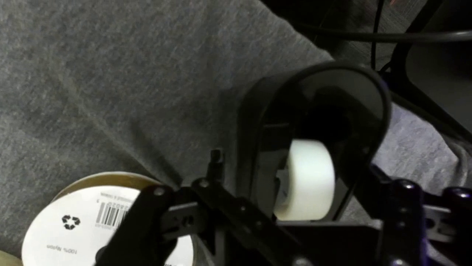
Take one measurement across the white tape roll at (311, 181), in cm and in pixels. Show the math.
True span ≈ 2.4 cm
Edges: (288, 178), (334, 189)
Apparent span = sqrt((334 - 288)^2 + (189 - 178)^2) = 47 px
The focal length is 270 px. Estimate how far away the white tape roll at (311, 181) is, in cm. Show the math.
Distance from the camera = focal length * true span / apparent span = 270 * 2.4 / 47 = 13.8 cm
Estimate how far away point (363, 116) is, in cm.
13.8
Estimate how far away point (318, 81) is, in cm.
12.8
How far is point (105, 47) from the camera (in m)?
0.156
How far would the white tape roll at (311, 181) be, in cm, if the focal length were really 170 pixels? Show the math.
Distance from the camera = focal length * true span / apparent span = 170 * 2.4 / 47 = 8.7 cm
